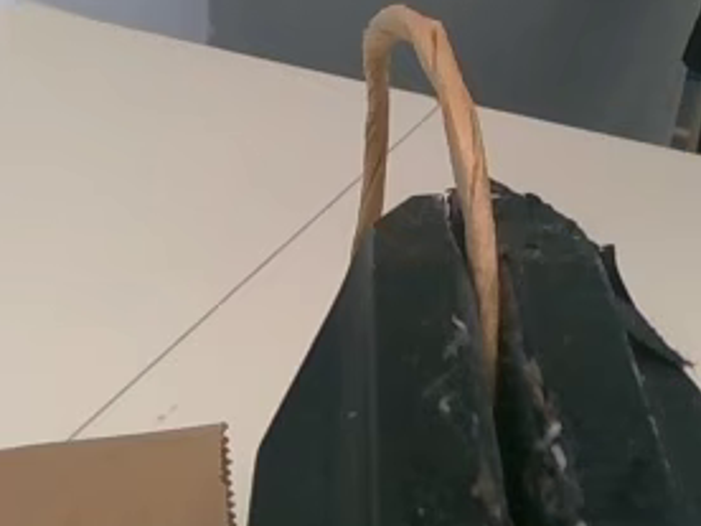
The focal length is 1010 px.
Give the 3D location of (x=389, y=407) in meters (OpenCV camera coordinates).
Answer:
(0.002, 0.009, 0.063)

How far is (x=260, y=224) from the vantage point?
20.68 inches

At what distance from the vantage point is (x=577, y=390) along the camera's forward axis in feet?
0.210

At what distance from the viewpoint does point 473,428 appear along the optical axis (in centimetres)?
6.2

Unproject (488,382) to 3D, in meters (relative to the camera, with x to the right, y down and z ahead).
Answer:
(0.009, 0.008, 0.066)

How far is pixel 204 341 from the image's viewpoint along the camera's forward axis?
441 millimetres

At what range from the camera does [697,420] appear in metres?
0.066

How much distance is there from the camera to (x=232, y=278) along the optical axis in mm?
483

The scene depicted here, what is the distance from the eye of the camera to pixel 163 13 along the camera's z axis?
97.8 centimetres

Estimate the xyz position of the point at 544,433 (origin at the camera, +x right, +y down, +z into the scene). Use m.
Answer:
(0.012, 0.010, 0.062)

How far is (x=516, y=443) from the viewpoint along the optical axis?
64 mm

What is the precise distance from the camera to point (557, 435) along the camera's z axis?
0.202 ft
